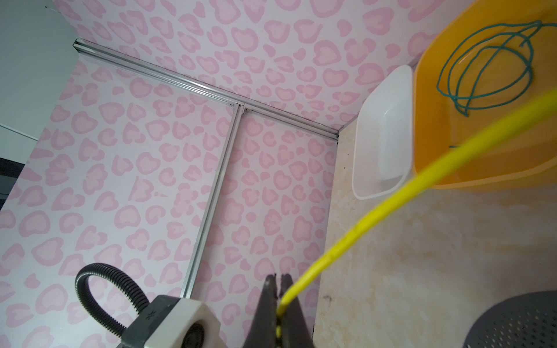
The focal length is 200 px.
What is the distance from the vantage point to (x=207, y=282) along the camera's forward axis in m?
0.621

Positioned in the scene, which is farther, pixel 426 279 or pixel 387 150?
pixel 387 150

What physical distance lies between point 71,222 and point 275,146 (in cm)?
67.4

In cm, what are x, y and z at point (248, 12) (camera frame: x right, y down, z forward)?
(-6.6, -35.4, 45.1)

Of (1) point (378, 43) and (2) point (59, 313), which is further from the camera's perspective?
(2) point (59, 313)

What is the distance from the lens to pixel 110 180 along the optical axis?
0.619 metres

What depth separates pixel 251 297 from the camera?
2.099 feet

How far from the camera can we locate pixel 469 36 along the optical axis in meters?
0.298

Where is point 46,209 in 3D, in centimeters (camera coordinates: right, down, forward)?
(-67.6, 9.4, 57.0)

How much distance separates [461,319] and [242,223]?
1.837 feet

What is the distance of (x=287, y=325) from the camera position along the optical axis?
6.5 centimetres

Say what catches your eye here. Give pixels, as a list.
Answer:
- yellow cable (391, 199)

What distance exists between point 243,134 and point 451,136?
59.8cm

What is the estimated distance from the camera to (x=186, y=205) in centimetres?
65.2

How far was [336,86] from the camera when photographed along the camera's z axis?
1.923 ft

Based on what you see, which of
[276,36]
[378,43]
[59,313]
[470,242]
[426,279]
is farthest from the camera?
[59,313]

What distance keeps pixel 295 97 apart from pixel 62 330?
0.925 metres

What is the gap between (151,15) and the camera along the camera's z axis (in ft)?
1.703
